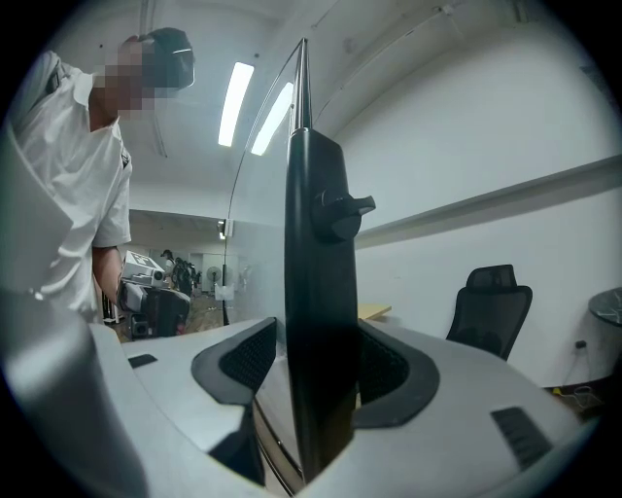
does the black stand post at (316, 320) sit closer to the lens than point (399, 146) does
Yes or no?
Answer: Yes
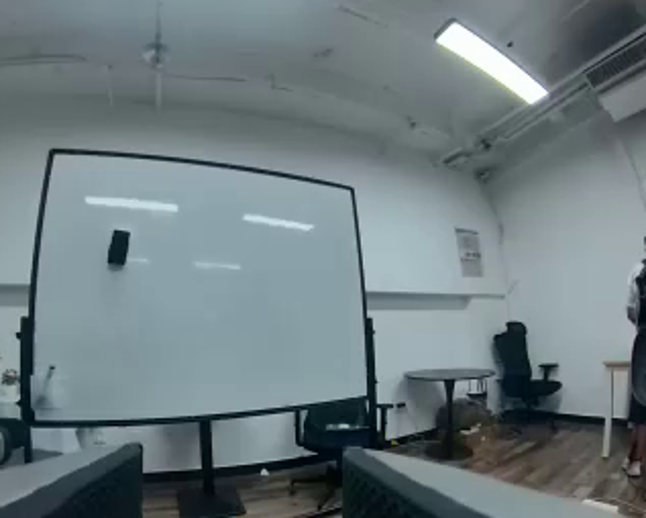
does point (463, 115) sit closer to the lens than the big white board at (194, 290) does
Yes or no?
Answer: No
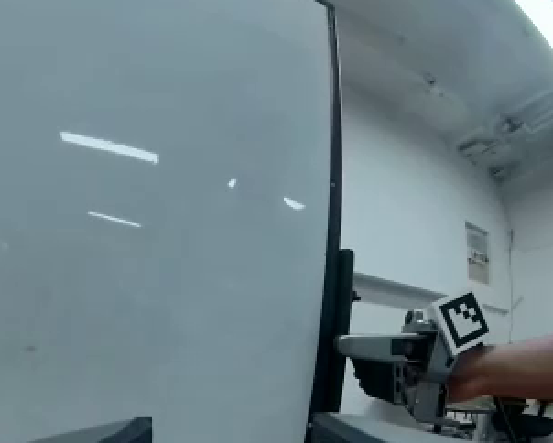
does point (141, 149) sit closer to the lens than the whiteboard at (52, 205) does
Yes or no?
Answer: No
